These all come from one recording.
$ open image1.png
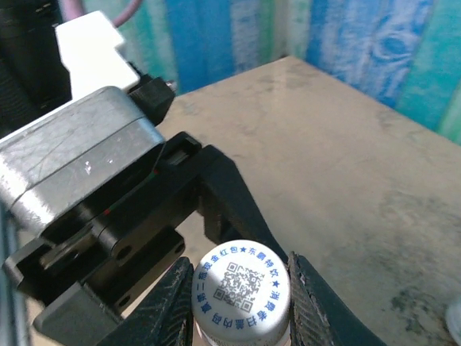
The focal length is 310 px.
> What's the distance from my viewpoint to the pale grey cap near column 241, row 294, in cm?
Approximately 8.4cm
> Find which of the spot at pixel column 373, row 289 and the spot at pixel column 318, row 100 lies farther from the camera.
The spot at pixel column 318, row 100
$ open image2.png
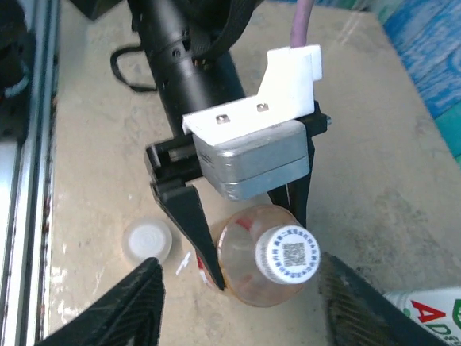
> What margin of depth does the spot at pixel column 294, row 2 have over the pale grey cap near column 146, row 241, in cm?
Approximately 40.5cm
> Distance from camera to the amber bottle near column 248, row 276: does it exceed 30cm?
Nope
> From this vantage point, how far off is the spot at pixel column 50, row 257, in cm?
Approximately 36.1cm
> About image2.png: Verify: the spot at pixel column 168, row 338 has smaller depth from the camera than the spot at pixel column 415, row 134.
Yep
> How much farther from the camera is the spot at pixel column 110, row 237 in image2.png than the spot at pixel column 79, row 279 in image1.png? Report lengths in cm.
25.3cm
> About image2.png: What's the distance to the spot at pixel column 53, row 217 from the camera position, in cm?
Approximately 38.0cm
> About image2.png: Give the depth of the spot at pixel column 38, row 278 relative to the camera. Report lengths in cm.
Approximately 35.2cm
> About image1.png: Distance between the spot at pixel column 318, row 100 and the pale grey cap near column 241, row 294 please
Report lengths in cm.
Approximately 64.9cm
